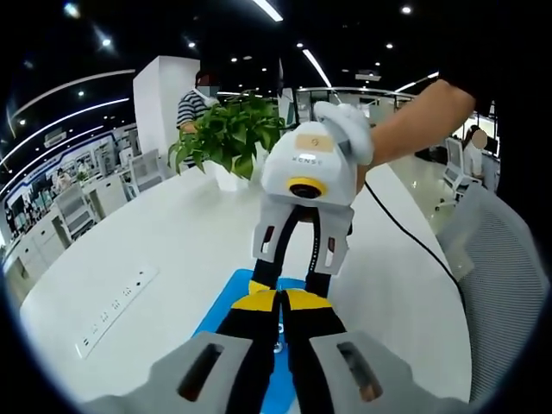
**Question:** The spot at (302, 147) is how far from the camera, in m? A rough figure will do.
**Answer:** around 0.11 m

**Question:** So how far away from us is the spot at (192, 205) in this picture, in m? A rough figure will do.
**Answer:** around 0.56 m

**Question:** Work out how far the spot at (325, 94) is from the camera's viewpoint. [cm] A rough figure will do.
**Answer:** around 508 cm

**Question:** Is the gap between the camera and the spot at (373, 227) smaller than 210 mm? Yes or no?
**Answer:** no

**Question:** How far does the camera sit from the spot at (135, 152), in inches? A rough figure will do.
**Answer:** around 145 in

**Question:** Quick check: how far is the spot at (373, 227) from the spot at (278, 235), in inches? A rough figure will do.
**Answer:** around 12 in

